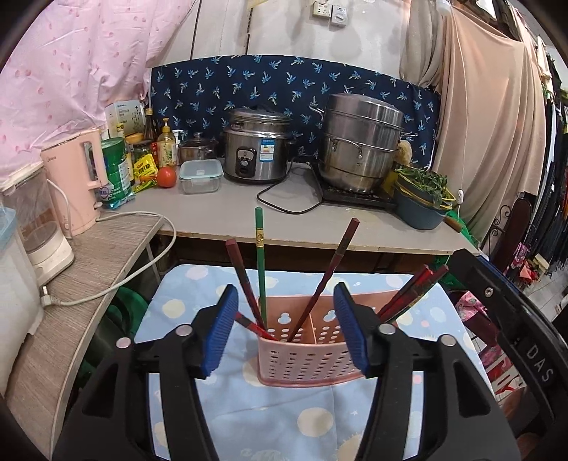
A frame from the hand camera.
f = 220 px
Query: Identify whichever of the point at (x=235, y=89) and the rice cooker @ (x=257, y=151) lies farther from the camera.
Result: the point at (x=235, y=89)
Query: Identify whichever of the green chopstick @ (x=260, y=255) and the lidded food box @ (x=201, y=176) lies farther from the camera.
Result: the lidded food box
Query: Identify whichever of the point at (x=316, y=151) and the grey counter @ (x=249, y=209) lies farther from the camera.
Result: the point at (x=316, y=151)
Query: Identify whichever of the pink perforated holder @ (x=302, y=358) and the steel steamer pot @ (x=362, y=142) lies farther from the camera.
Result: the steel steamer pot
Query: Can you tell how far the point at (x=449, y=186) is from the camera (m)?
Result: about 0.844 metres
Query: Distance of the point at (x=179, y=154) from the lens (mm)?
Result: about 827 millimetres
